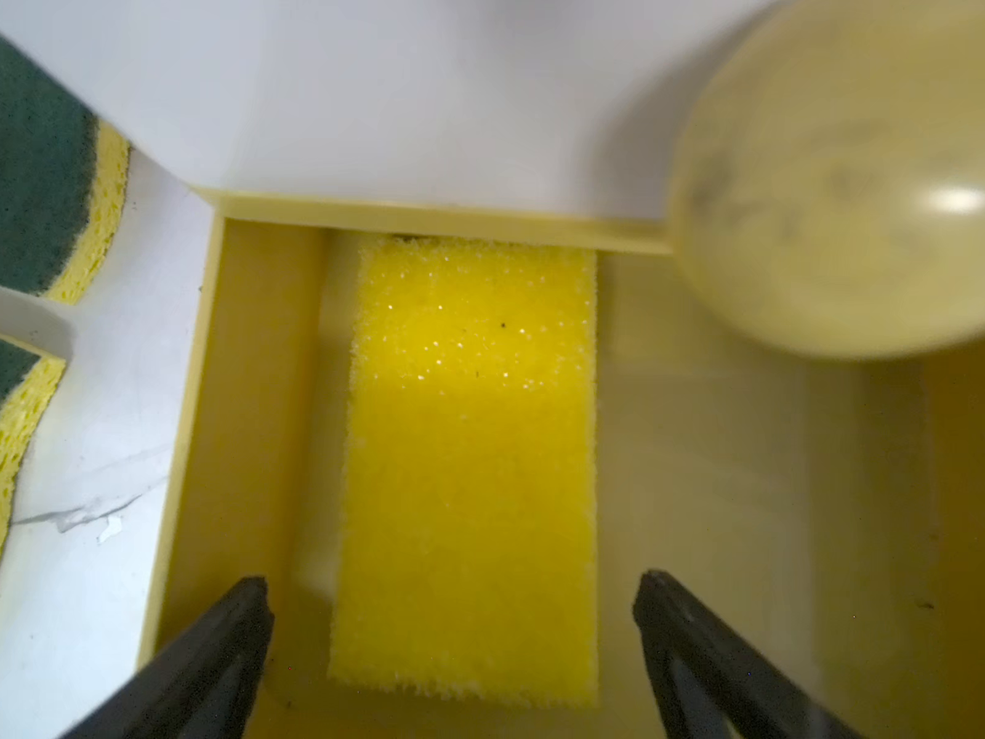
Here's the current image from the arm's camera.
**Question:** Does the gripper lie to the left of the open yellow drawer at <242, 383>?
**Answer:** no

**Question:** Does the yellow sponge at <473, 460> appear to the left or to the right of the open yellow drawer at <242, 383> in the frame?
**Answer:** right

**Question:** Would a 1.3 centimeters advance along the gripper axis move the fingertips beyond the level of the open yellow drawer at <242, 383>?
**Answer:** no

